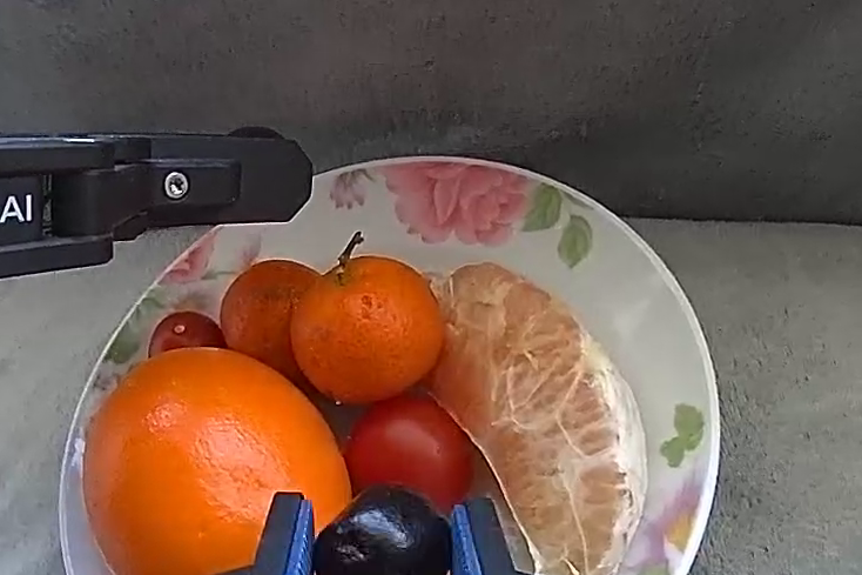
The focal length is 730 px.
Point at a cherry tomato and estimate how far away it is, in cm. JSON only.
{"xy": [182, 327], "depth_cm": 20.3}
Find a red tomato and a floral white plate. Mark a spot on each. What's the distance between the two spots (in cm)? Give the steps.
Red tomato: pixel (404, 438), depth ≈ 17.2 cm
Floral white plate: pixel (430, 209), depth ≈ 22.0 cm
Difference across the image ≈ 6.3 cm
Depth difference = 22.0 − 17.2 = 4.8 cm
Distance = √(difference across the image² + depth difference²) = √(6.3² + 4.8²) = 7.9 cm
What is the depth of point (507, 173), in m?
0.208
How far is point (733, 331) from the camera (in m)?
0.193
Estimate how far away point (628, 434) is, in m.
0.147
